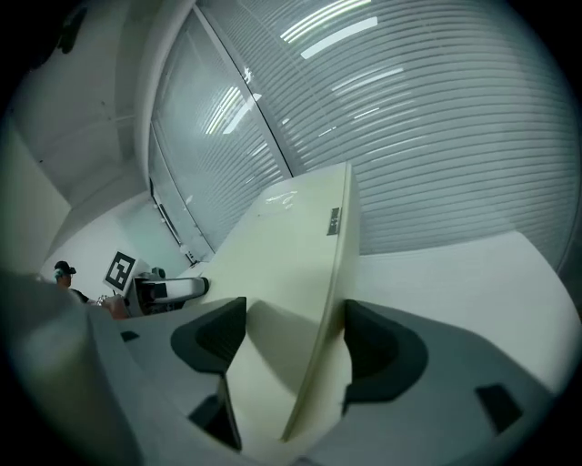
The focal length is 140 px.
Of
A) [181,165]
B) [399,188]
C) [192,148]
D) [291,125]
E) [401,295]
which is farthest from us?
[181,165]

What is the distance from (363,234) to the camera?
1.357 feet

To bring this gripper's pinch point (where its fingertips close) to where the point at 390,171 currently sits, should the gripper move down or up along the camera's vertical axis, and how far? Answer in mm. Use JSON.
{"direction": "up", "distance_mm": 205}

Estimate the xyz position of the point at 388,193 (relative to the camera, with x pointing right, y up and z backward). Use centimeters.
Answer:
(26.0, 10.2, -31.9)

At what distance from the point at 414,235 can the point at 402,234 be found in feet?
0.118

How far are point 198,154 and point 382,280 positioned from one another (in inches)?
39.07

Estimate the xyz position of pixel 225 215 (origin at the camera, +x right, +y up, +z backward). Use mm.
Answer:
(-398, 95, -766)

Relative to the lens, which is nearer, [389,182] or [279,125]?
[389,182]

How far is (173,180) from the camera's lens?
98.7cm

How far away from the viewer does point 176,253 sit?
2420 mm

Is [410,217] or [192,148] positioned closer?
[410,217]

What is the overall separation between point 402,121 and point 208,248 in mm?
1556

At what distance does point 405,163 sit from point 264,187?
0.462m

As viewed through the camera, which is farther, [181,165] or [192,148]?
[181,165]

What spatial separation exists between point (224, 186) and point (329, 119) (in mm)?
564

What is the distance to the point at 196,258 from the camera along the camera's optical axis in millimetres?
1815

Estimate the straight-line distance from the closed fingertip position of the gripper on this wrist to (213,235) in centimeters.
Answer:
110.4

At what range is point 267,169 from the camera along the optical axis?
1.535 feet

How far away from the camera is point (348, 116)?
27.1 centimetres

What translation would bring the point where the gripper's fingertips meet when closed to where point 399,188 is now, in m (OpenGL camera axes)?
(0.288, 0.164, -0.191)

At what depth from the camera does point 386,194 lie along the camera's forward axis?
1.062ft

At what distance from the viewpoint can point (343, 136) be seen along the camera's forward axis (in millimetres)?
307

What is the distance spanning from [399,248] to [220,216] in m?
0.911

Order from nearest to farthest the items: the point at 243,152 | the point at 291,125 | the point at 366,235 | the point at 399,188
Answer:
the point at 399,188, the point at 291,125, the point at 366,235, the point at 243,152

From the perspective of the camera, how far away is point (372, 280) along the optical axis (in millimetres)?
322

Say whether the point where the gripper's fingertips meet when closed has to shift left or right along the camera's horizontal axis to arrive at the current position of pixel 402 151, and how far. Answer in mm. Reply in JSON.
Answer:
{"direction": "right", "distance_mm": 273}

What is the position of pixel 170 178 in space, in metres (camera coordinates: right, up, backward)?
(-1.156, 0.498, -1.007)
